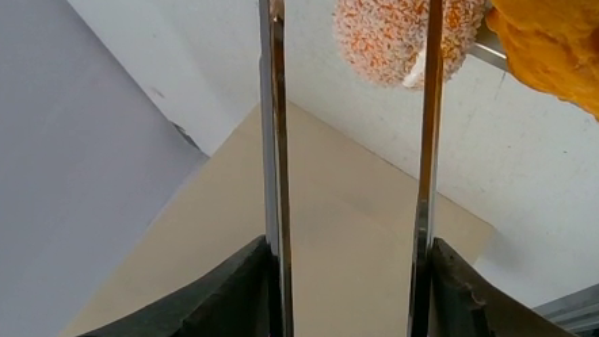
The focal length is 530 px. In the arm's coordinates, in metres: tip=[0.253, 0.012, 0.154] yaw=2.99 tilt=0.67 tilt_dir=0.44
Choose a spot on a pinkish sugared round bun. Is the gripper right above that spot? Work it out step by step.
Pinkish sugared round bun: at (380, 3)
Where the gripper would land: (519, 0)
Error right in the image ≈ -0.049 m
Error up in the image ≈ -0.026 m
Image right, in the arm's axes = (cos(yaw), sin(yaw)) = (cos(2.99), sin(2.99)) = (-0.989, 0.151)
Image up, in the arm's axes = (-sin(yaw), cos(yaw)) = (-0.151, -0.989)
Move = error right · image right + error up · image up = -0.049 · (-0.989, 0.151) + (-0.026) · (-0.151, -0.989) = (0.052, 0.018) m
Goal = tip + move = (0.253, 0.012) + (0.052, 0.018) = (0.305, 0.030) m
Length of the move = √(0.052² + 0.018²) = 0.055 m
Lined up (within 0.02 m)? 0.055 ≥ 0.02, so no
